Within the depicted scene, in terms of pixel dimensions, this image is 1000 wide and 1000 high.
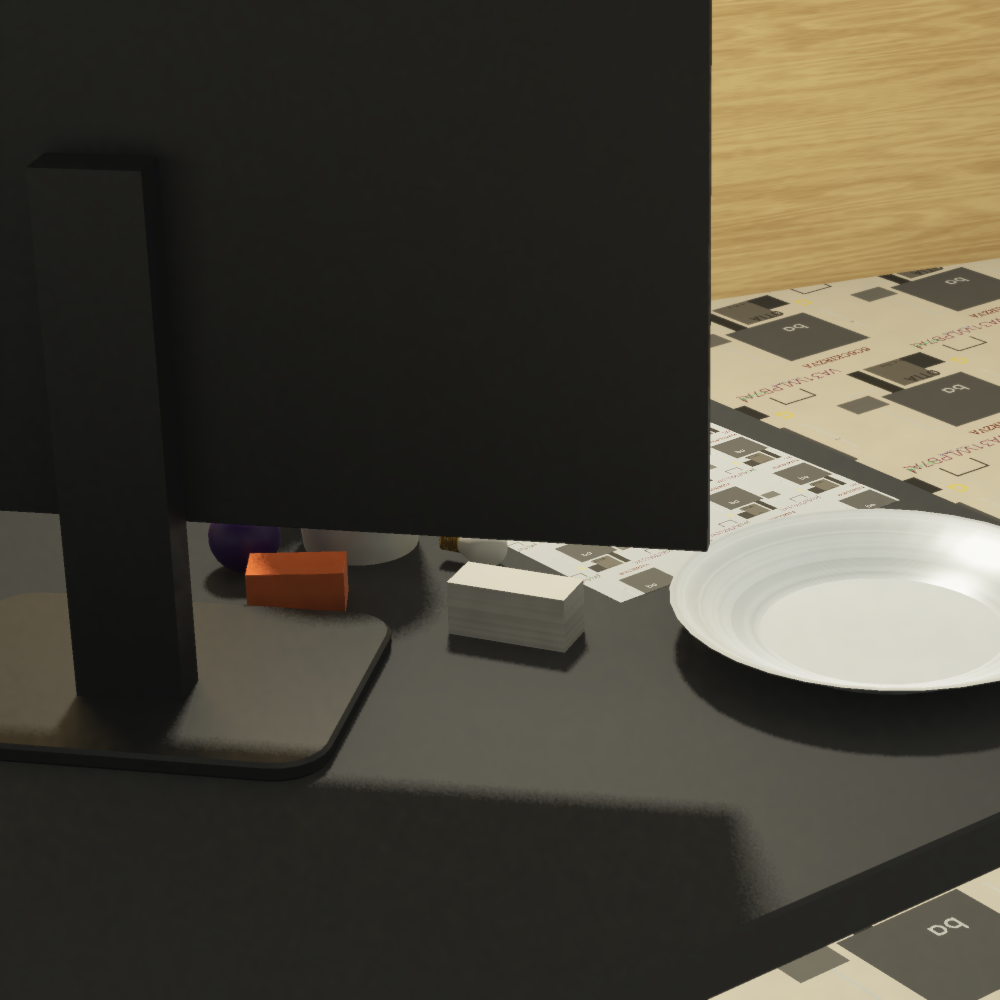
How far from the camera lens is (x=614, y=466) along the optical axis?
1.293 m

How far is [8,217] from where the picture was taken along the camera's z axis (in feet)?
4.282

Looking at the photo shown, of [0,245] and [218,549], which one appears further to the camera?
[218,549]

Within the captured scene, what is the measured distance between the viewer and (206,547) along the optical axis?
155.7 centimetres

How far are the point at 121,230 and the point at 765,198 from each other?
2990 mm

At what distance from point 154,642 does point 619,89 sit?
357 millimetres

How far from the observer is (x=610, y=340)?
4.162ft

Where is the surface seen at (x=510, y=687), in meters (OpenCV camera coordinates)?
(0.005, 0.094, 1.388)

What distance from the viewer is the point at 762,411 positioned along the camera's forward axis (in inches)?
148.99

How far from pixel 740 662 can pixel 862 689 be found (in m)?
0.061

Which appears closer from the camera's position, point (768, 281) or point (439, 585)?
point (439, 585)

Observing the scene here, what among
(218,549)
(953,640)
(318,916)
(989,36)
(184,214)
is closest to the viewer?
(318,916)

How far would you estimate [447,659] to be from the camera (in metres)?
1.419

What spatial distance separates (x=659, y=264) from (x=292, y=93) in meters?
0.183

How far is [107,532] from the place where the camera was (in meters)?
1.330

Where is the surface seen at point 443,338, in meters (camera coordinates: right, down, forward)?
(-0.026, -0.075, 1.285)

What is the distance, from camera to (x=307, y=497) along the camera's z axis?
52.42 inches
